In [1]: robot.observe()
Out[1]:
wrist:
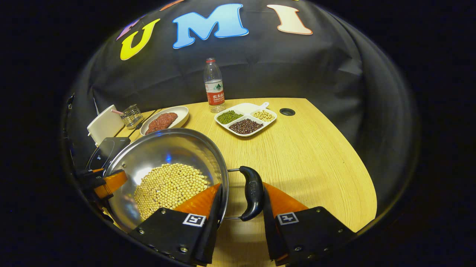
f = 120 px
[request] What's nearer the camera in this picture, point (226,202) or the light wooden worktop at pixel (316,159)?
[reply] point (226,202)
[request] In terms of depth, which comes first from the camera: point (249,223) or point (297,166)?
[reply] point (249,223)
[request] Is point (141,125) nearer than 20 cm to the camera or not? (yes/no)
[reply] no
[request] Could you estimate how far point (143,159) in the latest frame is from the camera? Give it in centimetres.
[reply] 20.6 cm
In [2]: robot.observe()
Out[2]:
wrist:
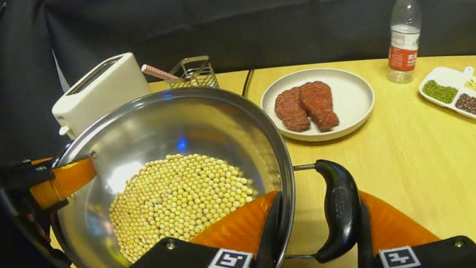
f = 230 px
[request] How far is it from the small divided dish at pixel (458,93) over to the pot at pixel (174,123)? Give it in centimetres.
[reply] 48.3 cm
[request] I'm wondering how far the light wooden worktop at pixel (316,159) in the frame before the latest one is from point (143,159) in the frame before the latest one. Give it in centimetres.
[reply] 38.9 cm
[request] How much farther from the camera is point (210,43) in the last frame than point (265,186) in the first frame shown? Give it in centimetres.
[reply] 41.2 cm
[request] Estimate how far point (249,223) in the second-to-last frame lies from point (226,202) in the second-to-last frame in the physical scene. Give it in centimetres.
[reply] 8.4 cm
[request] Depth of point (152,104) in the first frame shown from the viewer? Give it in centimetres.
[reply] 52.3 cm
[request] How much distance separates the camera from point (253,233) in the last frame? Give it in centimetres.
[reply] 9.9 cm
